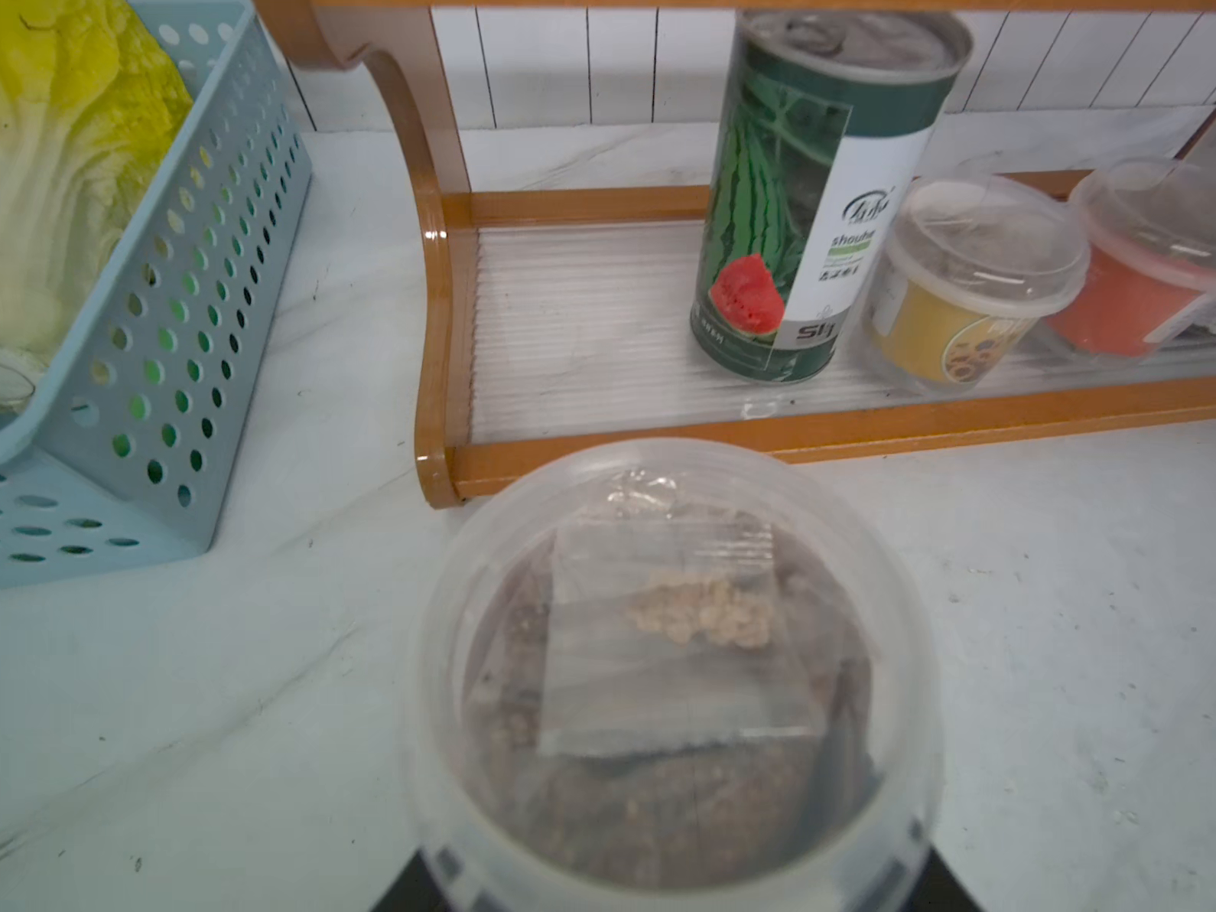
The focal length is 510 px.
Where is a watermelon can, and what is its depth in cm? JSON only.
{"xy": [839, 78], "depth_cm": 14.6}
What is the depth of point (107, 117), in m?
0.238
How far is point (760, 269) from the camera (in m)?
0.195
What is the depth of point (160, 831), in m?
0.151
